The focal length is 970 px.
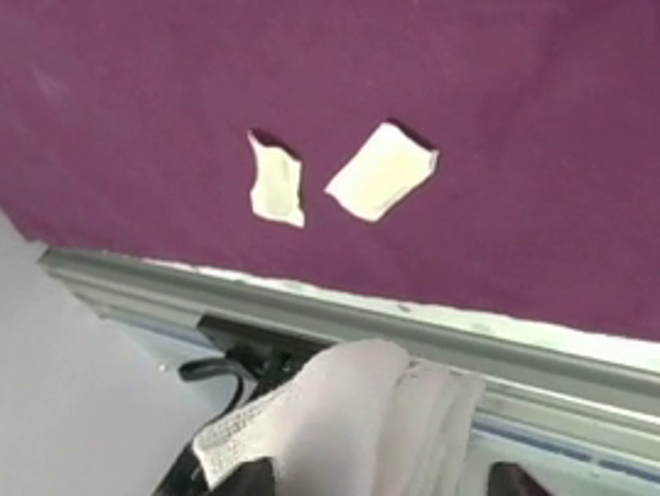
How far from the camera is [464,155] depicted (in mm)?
309

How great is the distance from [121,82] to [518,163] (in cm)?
18.5

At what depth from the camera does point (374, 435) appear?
13.5cm

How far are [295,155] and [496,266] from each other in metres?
0.09

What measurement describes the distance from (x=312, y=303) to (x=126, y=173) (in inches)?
4.72

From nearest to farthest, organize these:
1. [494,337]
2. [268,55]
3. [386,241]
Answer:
[268,55] → [386,241] → [494,337]

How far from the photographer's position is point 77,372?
2.655 feet

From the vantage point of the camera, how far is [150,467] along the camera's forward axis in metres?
0.87

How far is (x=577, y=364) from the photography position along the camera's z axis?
40.7cm

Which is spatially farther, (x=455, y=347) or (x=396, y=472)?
(x=455, y=347)

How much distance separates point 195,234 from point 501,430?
194 millimetres

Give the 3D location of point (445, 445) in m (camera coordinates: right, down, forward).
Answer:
(0.017, 0.029, 0.138)

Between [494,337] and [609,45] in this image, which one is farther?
[494,337]

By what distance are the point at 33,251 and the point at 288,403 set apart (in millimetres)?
661

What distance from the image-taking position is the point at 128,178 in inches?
19.54

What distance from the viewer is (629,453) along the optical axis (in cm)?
44.4

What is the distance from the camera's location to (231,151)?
1.320ft

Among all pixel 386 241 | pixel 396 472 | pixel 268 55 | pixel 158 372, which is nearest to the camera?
pixel 396 472

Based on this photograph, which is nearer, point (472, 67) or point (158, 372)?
point (472, 67)

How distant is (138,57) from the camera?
0.38m

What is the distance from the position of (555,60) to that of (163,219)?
0.31 meters

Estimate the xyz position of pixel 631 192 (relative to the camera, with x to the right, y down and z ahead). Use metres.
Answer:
(0.086, -0.016, 0.273)

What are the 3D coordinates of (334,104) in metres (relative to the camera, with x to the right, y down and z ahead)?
(0.002, -0.047, 0.327)
